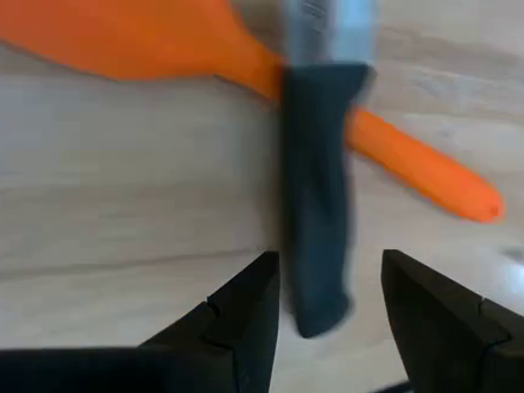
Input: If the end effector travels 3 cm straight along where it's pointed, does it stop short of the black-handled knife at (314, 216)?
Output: no
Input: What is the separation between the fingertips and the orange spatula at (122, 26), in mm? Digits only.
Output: 76
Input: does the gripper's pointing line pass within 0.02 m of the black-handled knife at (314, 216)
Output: yes
